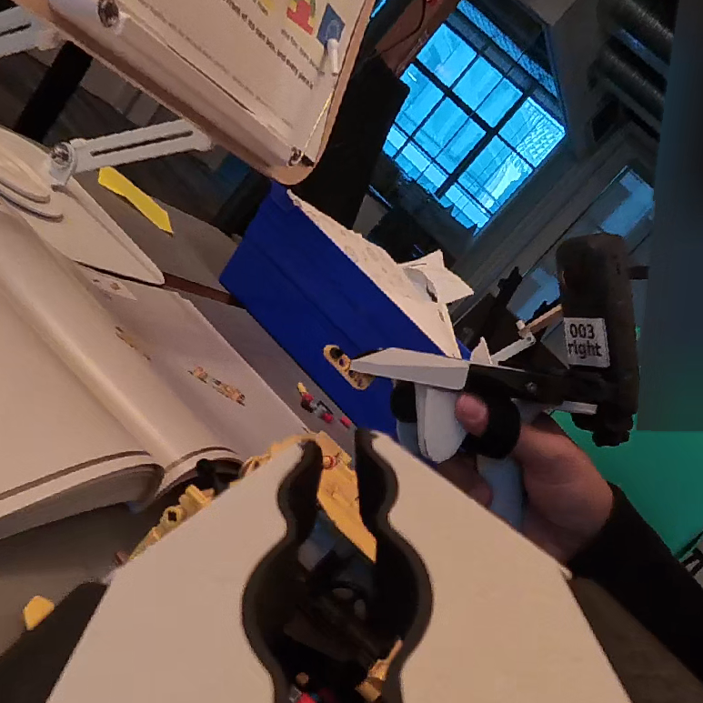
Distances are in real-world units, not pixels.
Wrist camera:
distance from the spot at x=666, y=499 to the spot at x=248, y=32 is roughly 128.2 cm
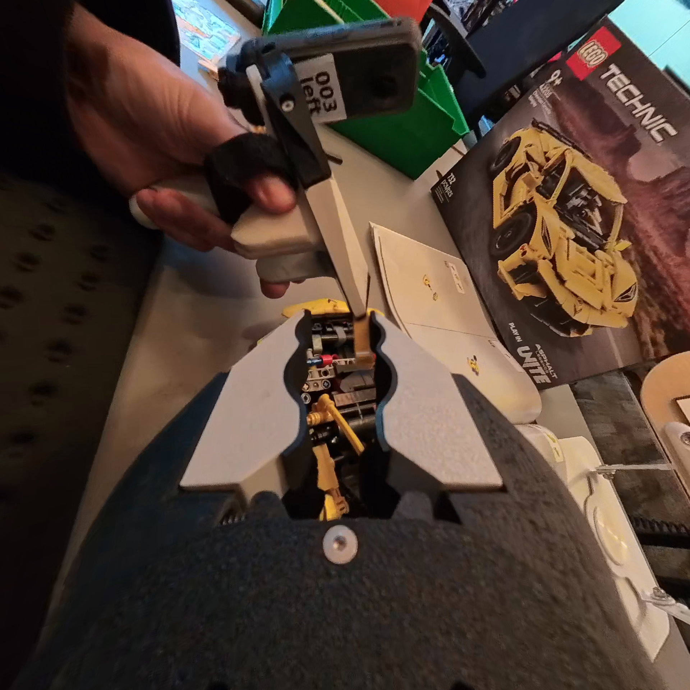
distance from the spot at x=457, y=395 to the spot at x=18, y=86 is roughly 23.4 cm
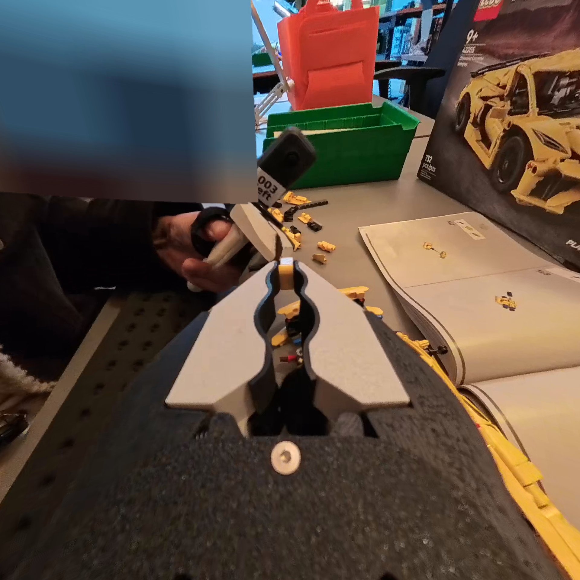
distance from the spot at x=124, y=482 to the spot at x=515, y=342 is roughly 26.8 cm
